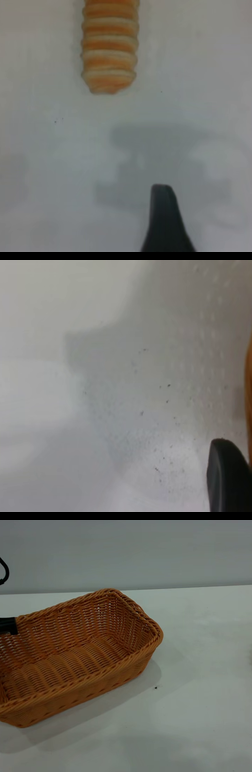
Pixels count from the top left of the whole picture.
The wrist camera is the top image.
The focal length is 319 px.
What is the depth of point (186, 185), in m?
0.373
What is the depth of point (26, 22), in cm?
38.0
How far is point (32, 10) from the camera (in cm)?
38.1
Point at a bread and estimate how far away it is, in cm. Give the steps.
Location: (110, 44)
Opposite edges: (82, 46), (138, 47)
Span in the image = √((138 − 82)² + (47 − 46)²) = 56 px
Physical span ≈ 6.2 cm
Distance from the camera = focal length × physical span ÷ span in the image = 319 × 6.2 ÷ 56 = 35.3 cm
